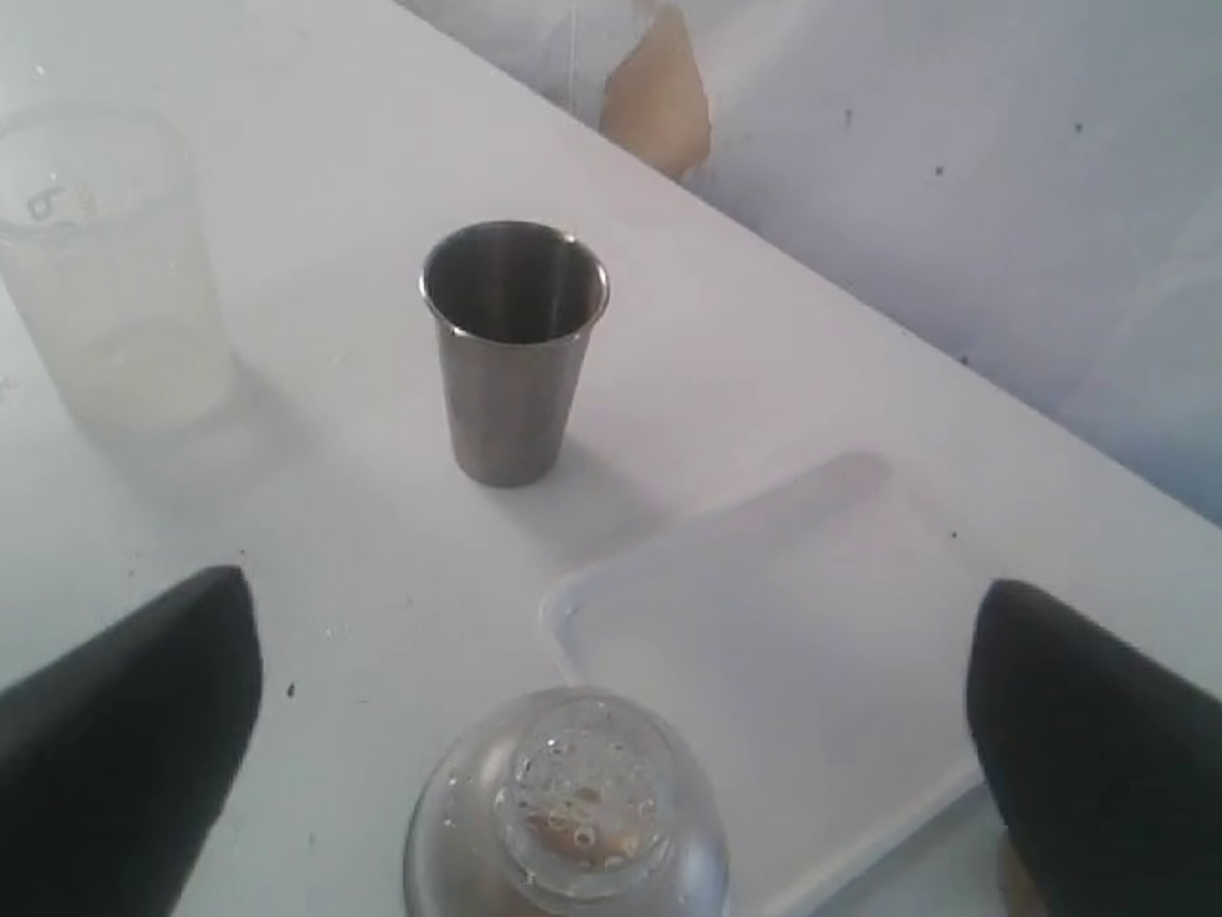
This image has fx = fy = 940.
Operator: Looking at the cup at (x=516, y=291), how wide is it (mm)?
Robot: 72 mm
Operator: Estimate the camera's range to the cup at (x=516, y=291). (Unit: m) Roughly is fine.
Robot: 0.48 m
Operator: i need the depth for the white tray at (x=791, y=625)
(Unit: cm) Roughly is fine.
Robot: 48 cm
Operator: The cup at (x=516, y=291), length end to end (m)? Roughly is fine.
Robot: 0.13 m
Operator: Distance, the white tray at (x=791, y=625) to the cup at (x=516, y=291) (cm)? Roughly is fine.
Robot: 22 cm
